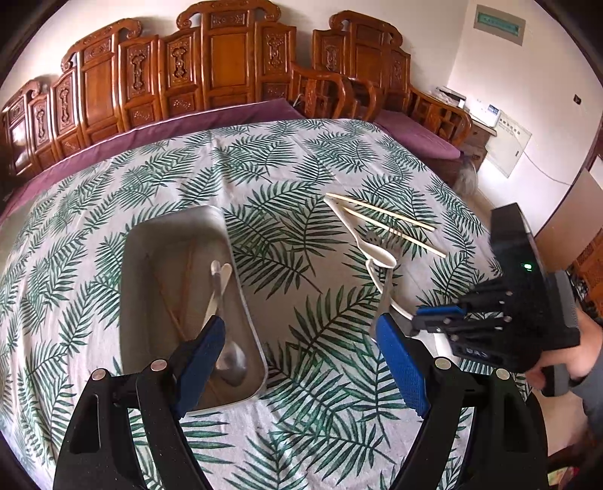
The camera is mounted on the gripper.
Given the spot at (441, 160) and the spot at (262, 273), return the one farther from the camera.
the spot at (441, 160)

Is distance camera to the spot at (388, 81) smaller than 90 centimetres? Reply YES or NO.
NO

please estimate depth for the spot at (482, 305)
~17.6 centimetres

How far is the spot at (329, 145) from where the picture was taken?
~48.7 centimetres

